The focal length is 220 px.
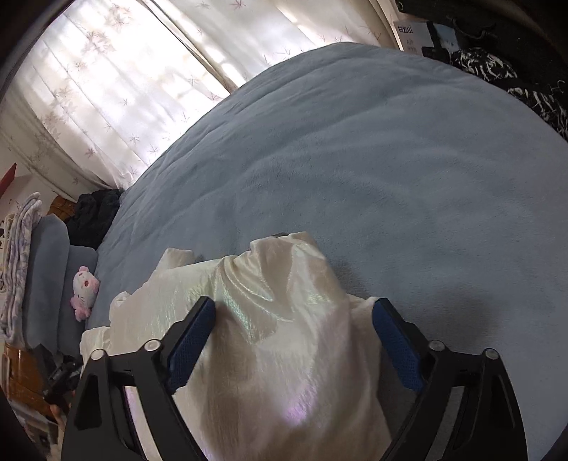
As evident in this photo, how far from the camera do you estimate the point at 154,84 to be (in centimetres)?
93.2

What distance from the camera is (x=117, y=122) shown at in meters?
1.010

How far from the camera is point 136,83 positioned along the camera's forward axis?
875 millimetres

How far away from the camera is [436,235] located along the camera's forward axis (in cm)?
12.0

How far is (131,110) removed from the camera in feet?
3.271
